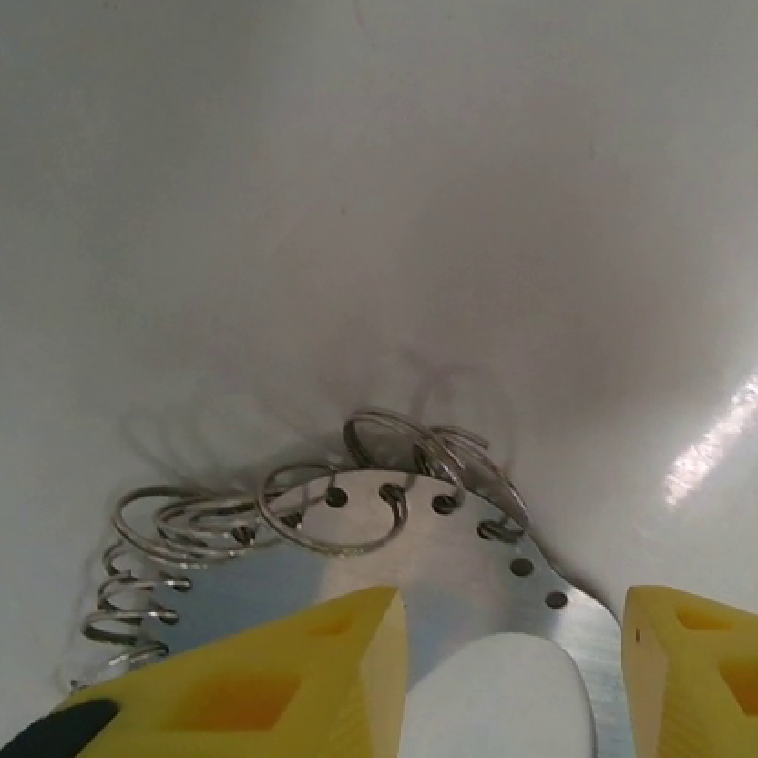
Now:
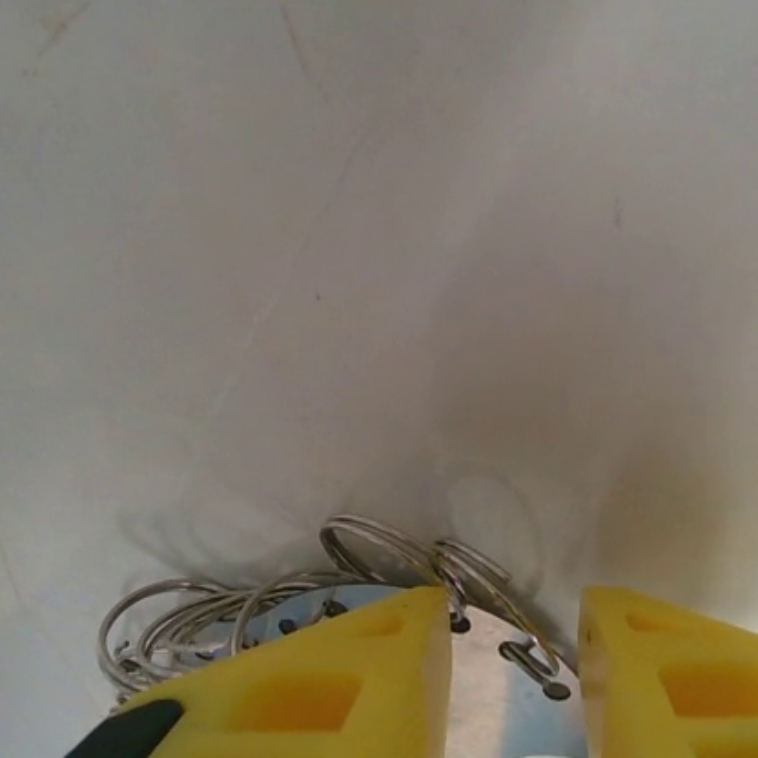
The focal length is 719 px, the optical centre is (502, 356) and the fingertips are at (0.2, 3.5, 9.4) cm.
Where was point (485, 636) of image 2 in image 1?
[467, 516]
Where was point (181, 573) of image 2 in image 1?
[169, 478]
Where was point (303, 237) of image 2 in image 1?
[338, 158]
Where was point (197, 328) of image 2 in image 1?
[229, 237]
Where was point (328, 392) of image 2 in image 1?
[345, 294]
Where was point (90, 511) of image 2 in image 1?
[87, 416]
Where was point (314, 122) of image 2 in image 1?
[361, 64]
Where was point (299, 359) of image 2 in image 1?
[322, 265]
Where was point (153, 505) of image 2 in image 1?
[158, 408]
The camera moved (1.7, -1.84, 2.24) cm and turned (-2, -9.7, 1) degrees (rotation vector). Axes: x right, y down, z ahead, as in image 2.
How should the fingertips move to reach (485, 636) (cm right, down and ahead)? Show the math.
Match in image 1: (467, 516)
Lens distortion: small
With the camera's turn undone = (467, 516) rotated by (2, 9.7, -1) degrees = (592, 490)
Disparity in y = 490 - 636 = -146 px
Pixels from centre = 490 - 356 = 134 px
Depth = (focal length * move down - pixels from centre * move ahead) / disparity = (719 * (-1.84) - 134 * 2.24) / (-146) = (-1322.96 - 300.16) / (-146) = -1623.12 / (-146) = 11.1 cm
Right of the camera = (x - centre x) * depth / focal length = (485 - 502) * 11.1 / 719 = -0.3 cm
Down from the camera = (y - centre y) * depth / focal length = (636 - 356) * 11.1 / 719 = 4.3 cm
Offset = (right, down, depth) - fingertips = (-0.3, 4.3, 11.1) - (0.2, 3.5, 9.4) = (-0.5, 0.8, 1.7) cm
Between the fingers? maybe
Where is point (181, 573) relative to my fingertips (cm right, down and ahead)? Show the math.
Match in image 1: (169, 478)
Lens distortion: small
With the camera's turn undone = (169, 478) rotated by (2, 9.7, -1) degrees = (310, 450)
Disparity in x = 310 - 181 = 129 px
Pixels from centre = 310 - 502 = -192 px
Depth = (focal length * move right - pixels from centre * move ahead) / disparity = (719 * 1.7 - (-192) * 2.24) / 129 = (1222.3 - (-430.08)) / 129 = 1652.38 / 129 = 12.8 cm
Right of the camera = (x - centre x) * depth / focal length = (181 - 502) * 12.8 / 719 = -5.7 cm
Down from the camera = (y - centre y) * depth / focal length = (573 - 356) * 12.8 / 719 = 3.9 cm
Offset = (right, down, depth) - fingertips = (-5.7, 3.9, 12.8) - (0.2, 3.5, 9.4) = (-5.9, 0.4, 3.4) cm
Between the fingers? no
